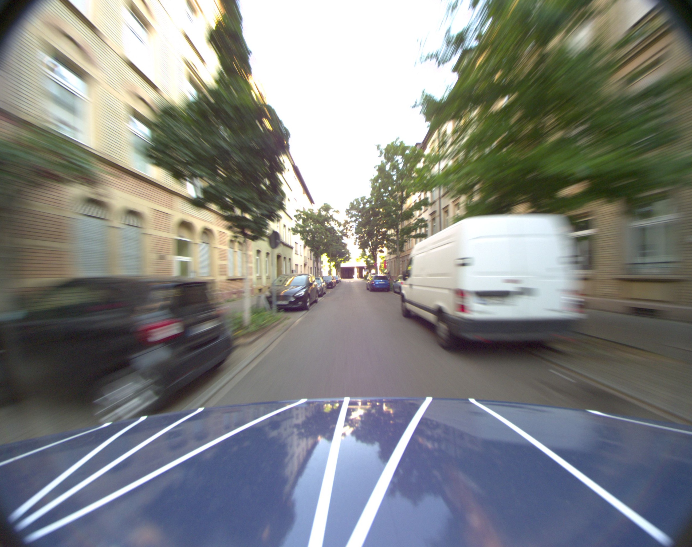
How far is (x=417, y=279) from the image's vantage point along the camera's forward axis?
645 centimetres

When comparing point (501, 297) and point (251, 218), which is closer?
point (501, 297)

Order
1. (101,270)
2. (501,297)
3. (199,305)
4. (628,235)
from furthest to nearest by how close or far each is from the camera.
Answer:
(628,235), (101,270), (501,297), (199,305)

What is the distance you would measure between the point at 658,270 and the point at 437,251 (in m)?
6.90

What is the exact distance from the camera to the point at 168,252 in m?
8.94

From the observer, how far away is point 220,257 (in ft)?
41.3

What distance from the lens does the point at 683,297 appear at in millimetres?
6021

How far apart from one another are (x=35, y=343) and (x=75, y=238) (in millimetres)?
5456

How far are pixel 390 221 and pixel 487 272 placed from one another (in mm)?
17411

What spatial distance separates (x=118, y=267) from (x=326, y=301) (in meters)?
9.54

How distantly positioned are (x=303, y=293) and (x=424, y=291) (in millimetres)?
5882

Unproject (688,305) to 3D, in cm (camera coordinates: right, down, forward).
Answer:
(834, 70, 593)

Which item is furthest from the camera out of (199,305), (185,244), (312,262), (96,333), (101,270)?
(312,262)

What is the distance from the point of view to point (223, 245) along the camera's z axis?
504 inches

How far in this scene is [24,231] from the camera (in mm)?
4985

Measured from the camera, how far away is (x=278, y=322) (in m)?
7.85

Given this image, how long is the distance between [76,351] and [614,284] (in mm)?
12109

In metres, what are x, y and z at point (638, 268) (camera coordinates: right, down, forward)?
(8.71, -0.24, 7.27)

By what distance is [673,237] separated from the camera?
6.62m

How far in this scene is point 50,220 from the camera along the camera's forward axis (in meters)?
5.42

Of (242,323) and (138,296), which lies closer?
(138,296)

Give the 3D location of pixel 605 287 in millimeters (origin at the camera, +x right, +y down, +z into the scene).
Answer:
(8332, 374, 7855)

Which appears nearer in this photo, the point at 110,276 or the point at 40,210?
the point at 40,210
